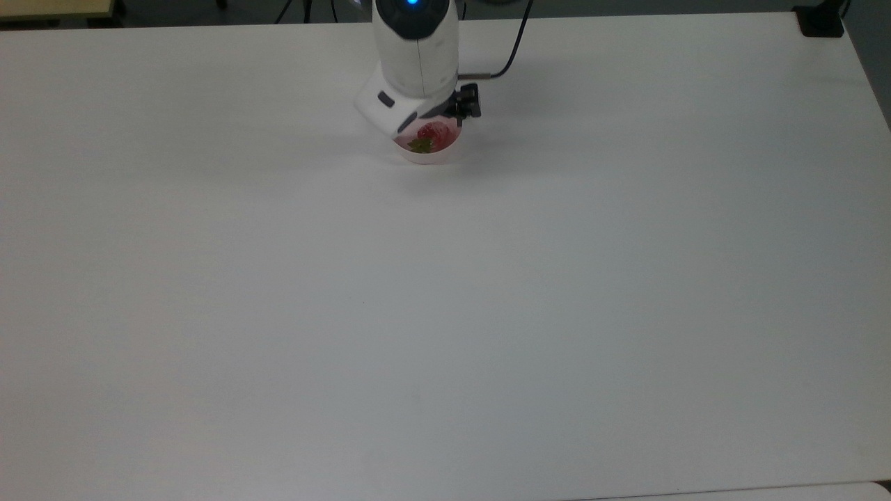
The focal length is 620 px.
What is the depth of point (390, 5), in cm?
56.8
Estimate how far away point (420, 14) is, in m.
0.568
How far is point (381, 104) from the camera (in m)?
0.708
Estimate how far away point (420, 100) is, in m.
0.699
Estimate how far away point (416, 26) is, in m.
0.572
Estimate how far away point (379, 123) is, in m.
0.712
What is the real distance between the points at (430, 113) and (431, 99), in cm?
7.2
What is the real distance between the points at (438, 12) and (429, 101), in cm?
14.6
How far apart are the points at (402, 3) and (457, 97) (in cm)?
25.2
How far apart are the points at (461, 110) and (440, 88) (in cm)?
17.3
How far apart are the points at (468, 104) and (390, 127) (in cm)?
15.7
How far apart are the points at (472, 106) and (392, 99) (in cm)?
15.8
